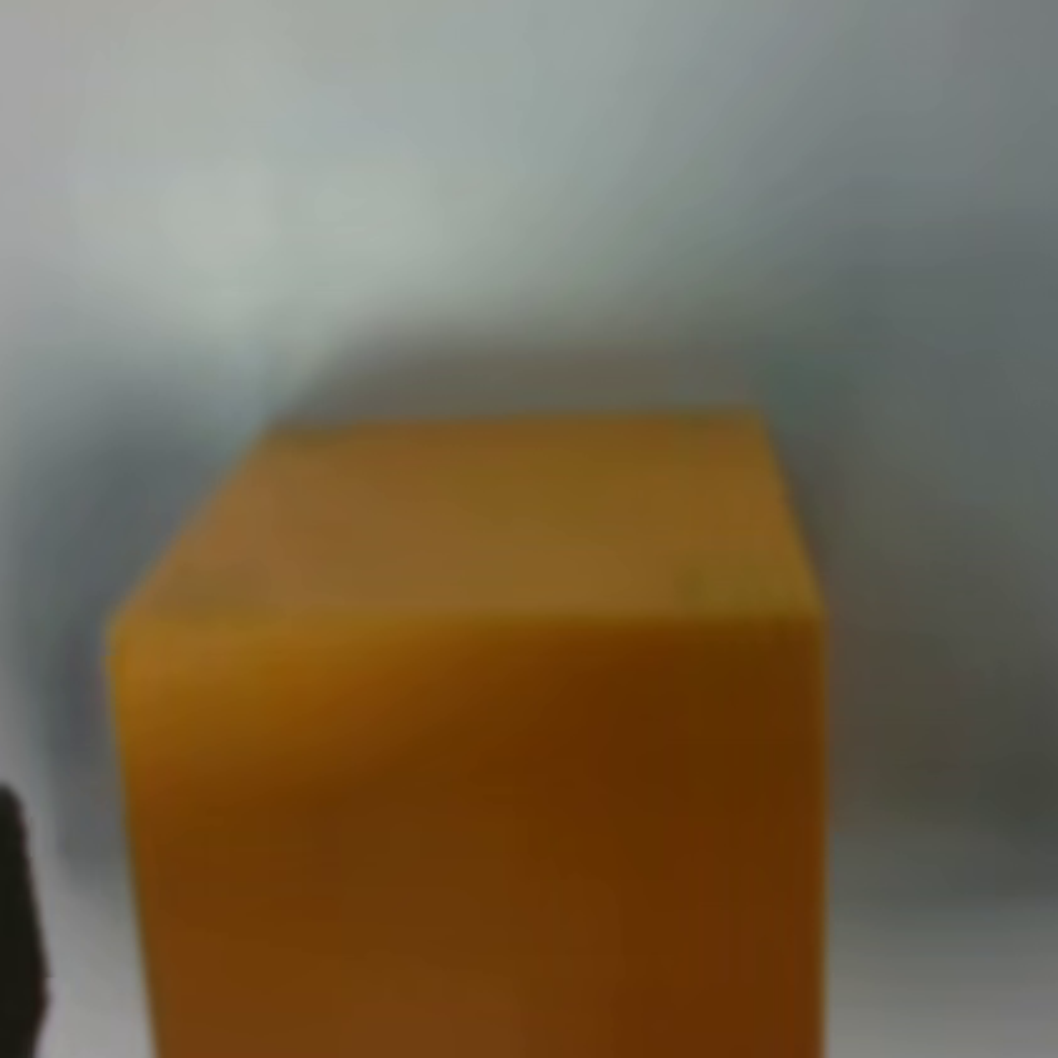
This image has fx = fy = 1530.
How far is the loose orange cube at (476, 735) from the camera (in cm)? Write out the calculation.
True span ≈ 3.9 cm
Endpoints: (116, 735), (825, 735)
Span in the image = 825 − 116 = 709 px
Depth = focal length × true span / span in the image = 1530 × 3.9 / 709 = 8.4 cm
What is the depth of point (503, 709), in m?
0.084
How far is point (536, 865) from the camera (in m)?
0.087
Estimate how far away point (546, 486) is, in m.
0.105
